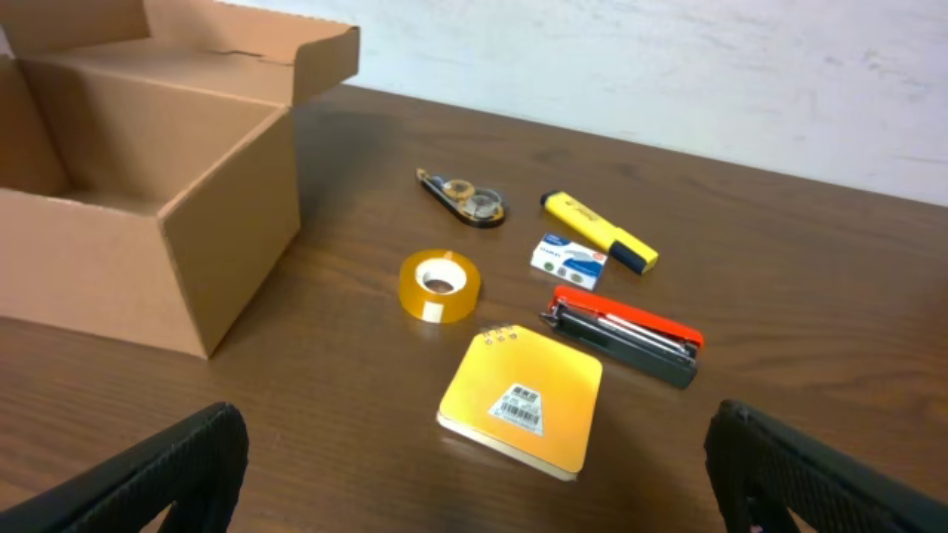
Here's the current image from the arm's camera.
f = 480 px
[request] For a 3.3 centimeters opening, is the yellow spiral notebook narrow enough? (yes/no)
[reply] No.
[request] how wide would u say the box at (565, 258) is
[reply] ~3.0 centimeters.
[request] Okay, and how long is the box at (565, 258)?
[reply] ~5.1 centimeters.
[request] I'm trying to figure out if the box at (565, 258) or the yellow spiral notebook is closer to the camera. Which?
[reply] The yellow spiral notebook.
